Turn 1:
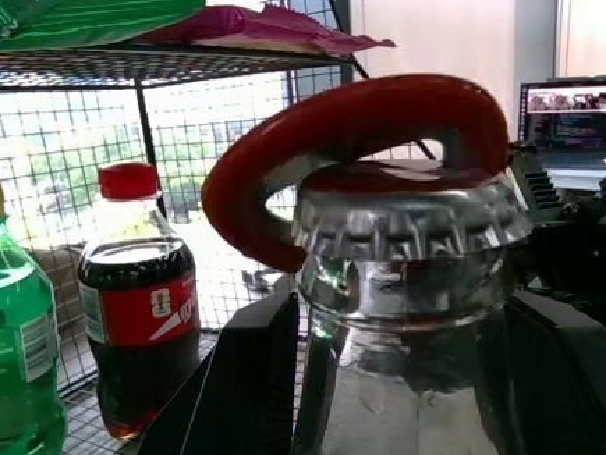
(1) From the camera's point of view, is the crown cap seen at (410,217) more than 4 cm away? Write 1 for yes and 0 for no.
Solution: 1
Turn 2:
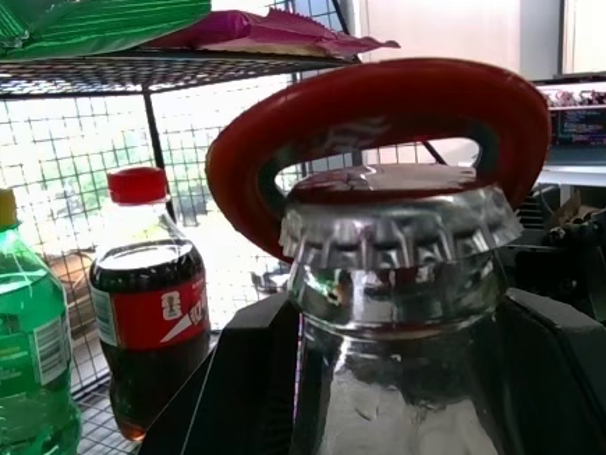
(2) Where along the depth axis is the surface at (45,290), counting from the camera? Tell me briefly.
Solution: Roughly 28.0 cm from the viewpoint.
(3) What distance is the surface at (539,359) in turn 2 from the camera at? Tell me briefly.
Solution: I'd say 7.5 cm.
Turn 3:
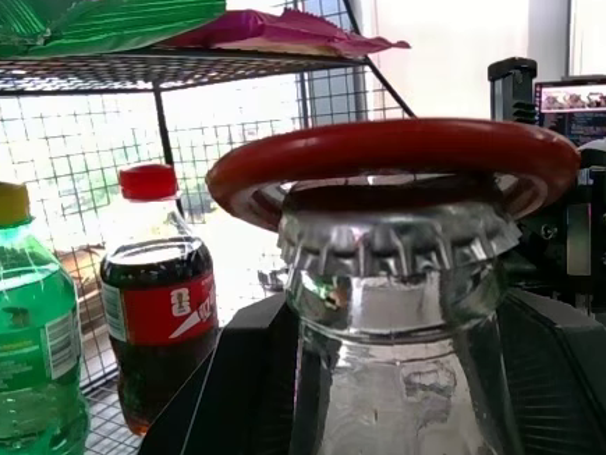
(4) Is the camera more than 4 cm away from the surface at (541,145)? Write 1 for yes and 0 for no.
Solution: 1
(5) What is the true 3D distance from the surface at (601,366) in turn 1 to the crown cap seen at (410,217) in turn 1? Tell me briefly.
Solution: The distance is about 3.2 cm.
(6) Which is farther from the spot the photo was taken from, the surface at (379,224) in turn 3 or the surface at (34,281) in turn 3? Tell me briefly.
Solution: It would be the surface at (34,281) in turn 3.
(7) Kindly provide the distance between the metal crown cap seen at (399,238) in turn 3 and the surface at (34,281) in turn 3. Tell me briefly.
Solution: Just about 24.9 cm.
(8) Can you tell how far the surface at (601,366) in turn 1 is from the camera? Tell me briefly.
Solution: That's 6.7 cm.
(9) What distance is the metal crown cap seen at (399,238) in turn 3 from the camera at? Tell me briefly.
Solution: The metal crown cap seen at (399,238) in turn 3 sits about 6.9 cm away.
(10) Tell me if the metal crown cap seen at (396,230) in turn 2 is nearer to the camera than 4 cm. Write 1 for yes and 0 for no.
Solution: 0
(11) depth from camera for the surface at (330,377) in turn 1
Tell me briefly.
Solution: I'd say 8.3 cm.
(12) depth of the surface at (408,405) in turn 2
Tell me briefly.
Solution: The camera is 8.2 cm from the surface at (408,405) in turn 2.
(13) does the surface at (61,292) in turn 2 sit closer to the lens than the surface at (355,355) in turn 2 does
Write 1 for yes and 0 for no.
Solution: 0
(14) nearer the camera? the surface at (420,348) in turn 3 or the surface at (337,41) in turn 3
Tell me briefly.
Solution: It looks like the surface at (420,348) in turn 3 is nearer.
